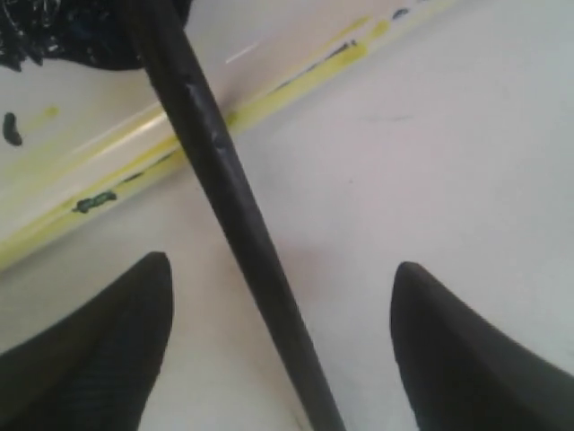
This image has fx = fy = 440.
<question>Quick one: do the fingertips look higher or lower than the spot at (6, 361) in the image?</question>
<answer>In the image, the fingertips appear higher than the spot at (6, 361).</answer>
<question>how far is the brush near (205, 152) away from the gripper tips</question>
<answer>I'd put it at 5.1 cm.</answer>
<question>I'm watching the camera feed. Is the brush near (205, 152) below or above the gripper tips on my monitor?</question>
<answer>The brush near (205, 152) appears above the gripper tips in the photo.</answer>
